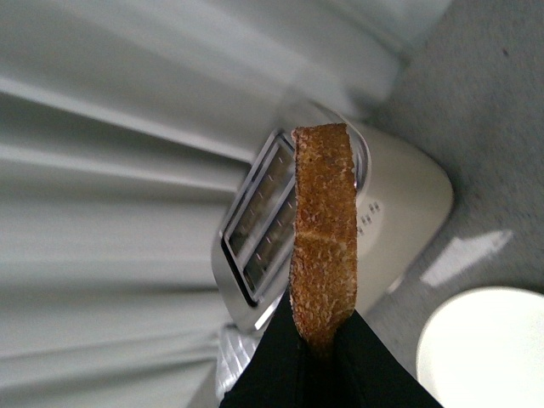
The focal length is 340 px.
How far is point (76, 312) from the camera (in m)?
0.512
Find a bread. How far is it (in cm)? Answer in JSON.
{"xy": [324, 261], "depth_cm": 7.7}
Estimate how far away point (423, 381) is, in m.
0.368
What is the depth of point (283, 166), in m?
0.356
